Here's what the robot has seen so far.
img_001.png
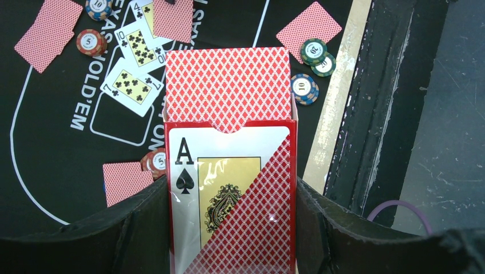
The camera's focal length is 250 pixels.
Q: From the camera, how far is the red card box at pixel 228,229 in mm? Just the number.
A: 119
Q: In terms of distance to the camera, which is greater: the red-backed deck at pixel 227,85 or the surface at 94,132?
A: surface at 94,132
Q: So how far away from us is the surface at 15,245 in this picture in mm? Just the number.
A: 40
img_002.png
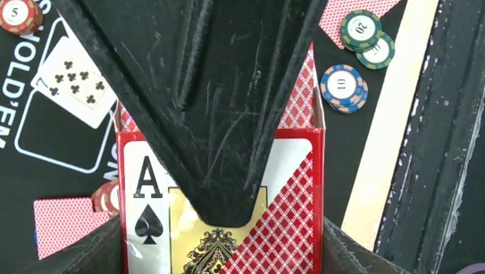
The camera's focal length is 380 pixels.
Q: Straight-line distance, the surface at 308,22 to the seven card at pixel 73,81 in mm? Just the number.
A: 376
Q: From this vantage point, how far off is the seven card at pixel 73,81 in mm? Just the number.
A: 405
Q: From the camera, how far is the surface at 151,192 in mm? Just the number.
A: 118
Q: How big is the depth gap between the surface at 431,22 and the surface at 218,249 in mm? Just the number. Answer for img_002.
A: 277
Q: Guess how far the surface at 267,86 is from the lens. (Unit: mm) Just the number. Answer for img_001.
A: 122
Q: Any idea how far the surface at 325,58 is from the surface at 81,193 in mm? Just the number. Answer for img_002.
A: 286
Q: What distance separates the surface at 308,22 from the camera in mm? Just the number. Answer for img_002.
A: 82
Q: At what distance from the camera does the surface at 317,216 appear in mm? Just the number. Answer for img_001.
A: 86
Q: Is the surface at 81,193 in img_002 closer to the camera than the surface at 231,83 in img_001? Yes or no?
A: no
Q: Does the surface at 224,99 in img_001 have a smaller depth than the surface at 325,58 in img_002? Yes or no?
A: yes
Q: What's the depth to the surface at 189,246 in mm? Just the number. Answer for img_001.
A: 120
